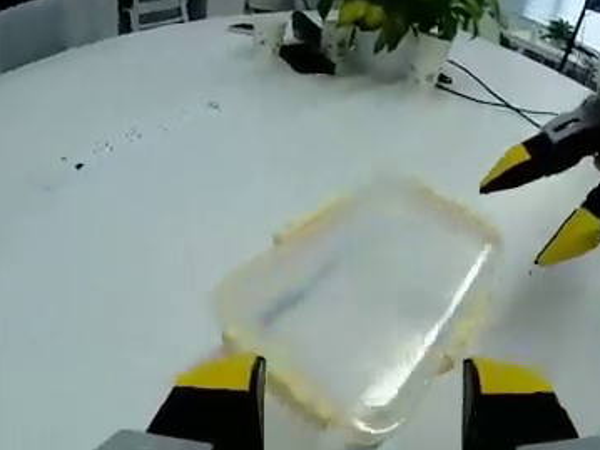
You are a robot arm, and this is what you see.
proximity winner the spot at (116, 311) vs the spot at (318, 412): The spot at (318, 412)
the spot at (244, 67) z-depth: 23.9 inches
estimated depth of the spot at (475, 398): 3.0 inches
viewer distance to the spot at (420, 131): 18.9 inches
range to the spot at (401, 342): 9.1 inches
Euclidean the spot at (244, 67)–the spot at (116, 311): 20.4 inches
depth reading for the spot at (575, 174): 17.8 inches
distance from the spot at (318, 412) to the spot at (575, 174): 22.7 inches
